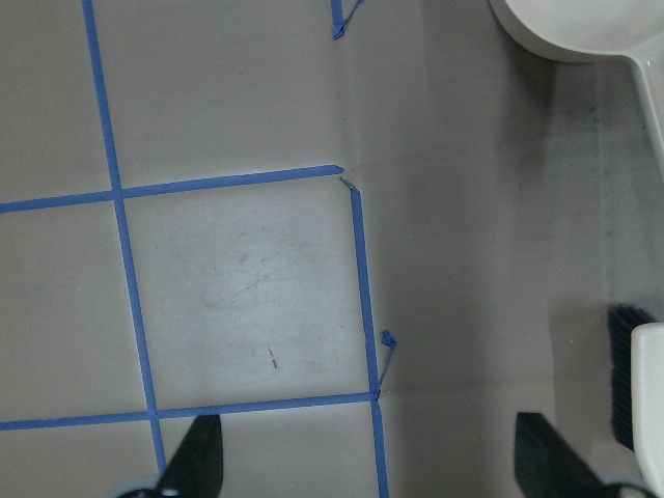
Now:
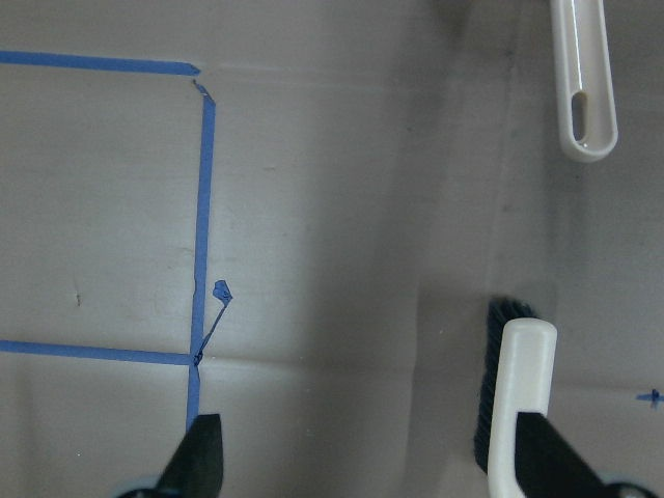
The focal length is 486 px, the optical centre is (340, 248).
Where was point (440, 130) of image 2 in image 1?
[545, 180]
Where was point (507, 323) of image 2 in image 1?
[633, 329]
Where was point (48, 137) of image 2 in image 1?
[233, 242]
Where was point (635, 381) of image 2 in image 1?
out of view
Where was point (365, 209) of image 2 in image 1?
[494, 253]
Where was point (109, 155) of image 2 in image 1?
[283, 247]
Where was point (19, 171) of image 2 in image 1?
[214, 272]
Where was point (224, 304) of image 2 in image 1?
[391, 348]
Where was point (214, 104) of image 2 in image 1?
[359, 193]
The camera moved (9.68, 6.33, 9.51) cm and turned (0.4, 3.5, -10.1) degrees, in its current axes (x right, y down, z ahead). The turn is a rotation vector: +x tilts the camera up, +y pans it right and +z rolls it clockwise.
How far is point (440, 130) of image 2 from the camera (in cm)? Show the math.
Match in image 1: (545, 180)
Lens distortion: small
With the camera's turn undone = (545, 180) rotated by (-0.4, -3.5, 10.1) degrees = (519, 219)
Parallax in y = 219 - 130 = 89 px
Pixels from centre = 219 - 248 = -29 px
Depth = (focal length · move down - pixels from centre · move ahead) / parallax = (486 · 6.33 - (-29) · 9.51) / 89 = (3076.38 - (-275.79)) / 89 = 3352.17 / 89 = 37.7 cm
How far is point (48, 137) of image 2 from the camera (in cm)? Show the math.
Match in image 1: (233, 242)
Lens distortion: small
With the camera's turn undone = (233, 242) rotated by (-0.4, -3.5, 10.1) degrees = (204, 224)
Parallax in x = 204 - 48 = 156 px
Pixels from centre = 204 - 340 = -136 px
Depth = (focal length · move right - pixels from centre · move ahead) / parallax = (486 · 9.68 - (-136) · 9.51) / 156 = (4704.48 - (-1293.36)) / 156 = 5997.84 / 156 = 38.4 cm
